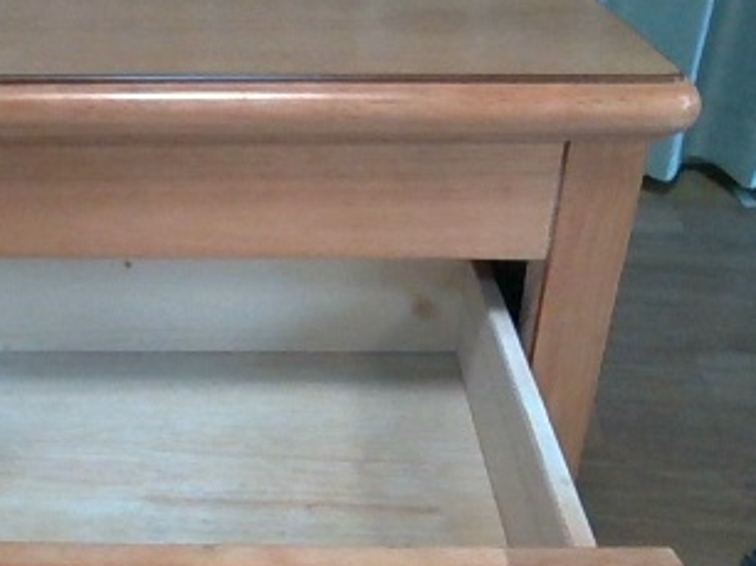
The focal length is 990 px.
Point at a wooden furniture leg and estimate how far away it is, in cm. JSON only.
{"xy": [569, 307], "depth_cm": 48.7}
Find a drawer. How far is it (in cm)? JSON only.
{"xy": [245, 500], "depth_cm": 49.0}
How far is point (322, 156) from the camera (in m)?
0.444
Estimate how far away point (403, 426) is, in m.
0.534
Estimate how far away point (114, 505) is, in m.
0.489
